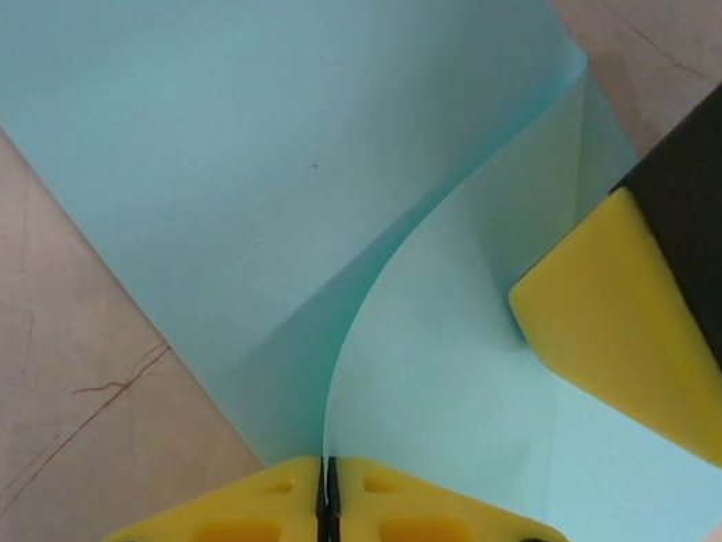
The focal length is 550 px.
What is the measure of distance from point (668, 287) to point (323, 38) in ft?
0.218

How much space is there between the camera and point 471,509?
70 mm

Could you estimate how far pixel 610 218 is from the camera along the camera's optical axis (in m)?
0.063

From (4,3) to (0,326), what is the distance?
4.9 centimetres

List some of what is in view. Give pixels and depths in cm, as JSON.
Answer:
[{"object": "paper", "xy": [276, 125], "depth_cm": 9.1}]

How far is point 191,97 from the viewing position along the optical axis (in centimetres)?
8.7

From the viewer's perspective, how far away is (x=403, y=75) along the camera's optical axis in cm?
9.8

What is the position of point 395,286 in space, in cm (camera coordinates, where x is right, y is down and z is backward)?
(0.6, 0.3, -9.7)

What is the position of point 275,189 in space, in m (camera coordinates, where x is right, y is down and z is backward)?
(-0.015, -0.014, -0.091)

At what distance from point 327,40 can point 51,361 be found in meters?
0.069

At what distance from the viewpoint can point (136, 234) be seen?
0.275 ft

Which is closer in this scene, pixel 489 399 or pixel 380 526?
pixel 380 526

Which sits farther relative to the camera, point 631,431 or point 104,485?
point 631,431

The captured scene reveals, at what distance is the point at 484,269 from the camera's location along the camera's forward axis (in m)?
0.102

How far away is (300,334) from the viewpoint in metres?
0.092

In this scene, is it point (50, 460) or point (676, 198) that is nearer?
point (676, 198)

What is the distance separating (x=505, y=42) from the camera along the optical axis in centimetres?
10.5
